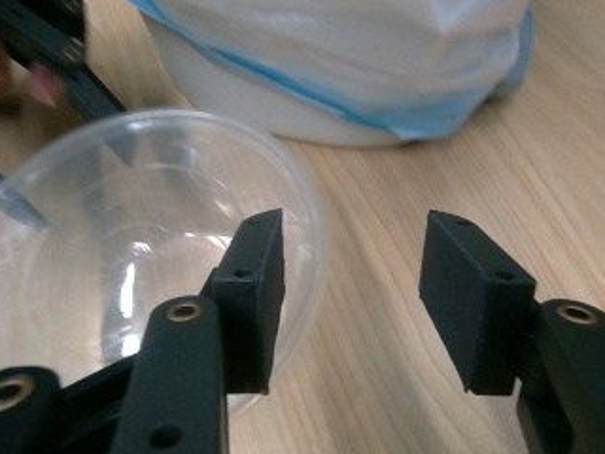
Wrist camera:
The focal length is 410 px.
### How far does the plastic bag at (339, 57) lie from the point of view of this shot, in cm? Leave out the unit.
15.6

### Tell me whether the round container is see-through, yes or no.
Yes, it is clear.

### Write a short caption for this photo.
Black gripper jaws beside a clear plastic container on a wood-grain surface.

### Which of the spot at (201, 46) and the spot at (541, 415) is the camera farther from?
spot at (201, 46)

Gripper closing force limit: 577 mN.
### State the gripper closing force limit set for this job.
The gripper closing force limit is 577 mN.

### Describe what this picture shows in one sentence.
A black two-fingered gripper is held open over a light wooden surface, next to a clear round plastic container and a whitish translucent bag with a blue edge.

